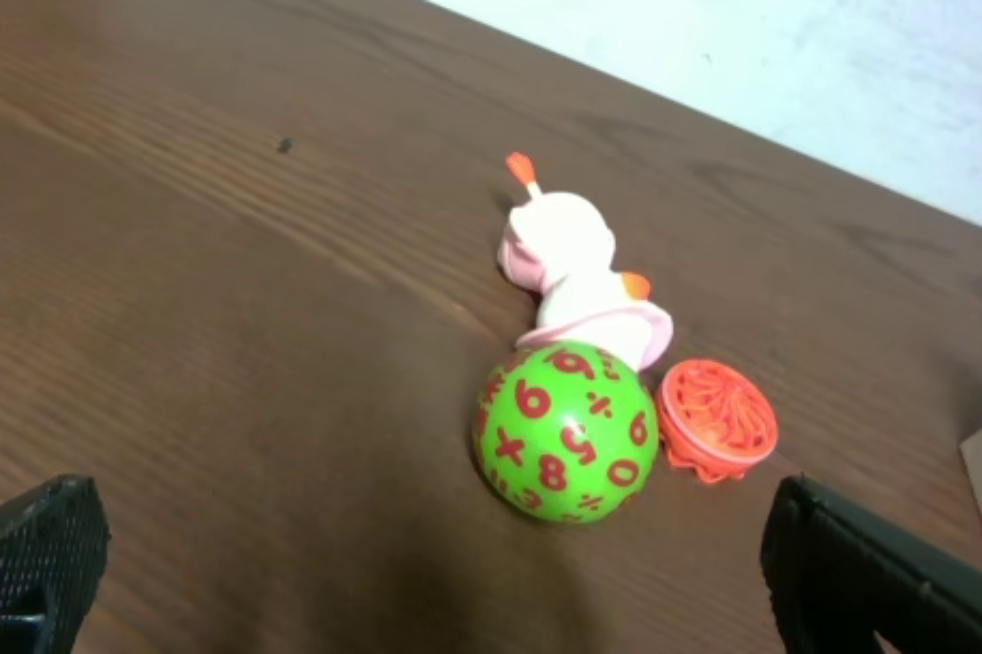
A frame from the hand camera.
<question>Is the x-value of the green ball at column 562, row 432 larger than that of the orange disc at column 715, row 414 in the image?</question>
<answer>no</answer>
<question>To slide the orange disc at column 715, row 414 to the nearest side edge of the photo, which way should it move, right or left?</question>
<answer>right</answer>
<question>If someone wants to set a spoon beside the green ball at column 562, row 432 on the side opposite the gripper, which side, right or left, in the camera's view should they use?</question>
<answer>right</answer>
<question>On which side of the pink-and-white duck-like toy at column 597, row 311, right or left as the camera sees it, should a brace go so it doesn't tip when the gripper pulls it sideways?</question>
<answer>left</answer>
